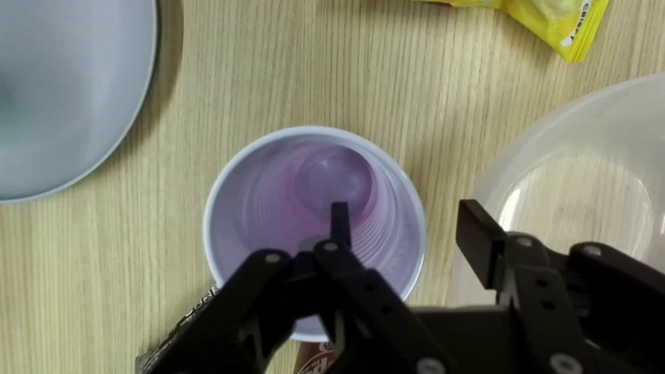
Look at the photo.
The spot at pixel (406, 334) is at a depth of 7.8 centimetres.
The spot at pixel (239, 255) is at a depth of 16.4 centimetres.
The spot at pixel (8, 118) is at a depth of 27.2 centimetres.
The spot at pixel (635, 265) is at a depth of 11.1 centimetres.
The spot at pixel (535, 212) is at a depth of 26.7 centimetres.
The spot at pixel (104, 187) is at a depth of 28.0 centimetres.
